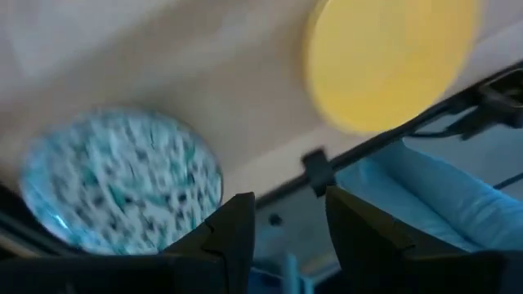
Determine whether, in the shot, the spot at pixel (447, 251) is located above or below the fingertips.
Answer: Below.
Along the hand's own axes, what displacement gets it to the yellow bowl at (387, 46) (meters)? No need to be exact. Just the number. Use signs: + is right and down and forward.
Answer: 0.09, -0.06, 0.14
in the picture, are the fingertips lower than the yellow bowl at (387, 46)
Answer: Yes.
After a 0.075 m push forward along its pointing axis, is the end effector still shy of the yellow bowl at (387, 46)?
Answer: Yes.
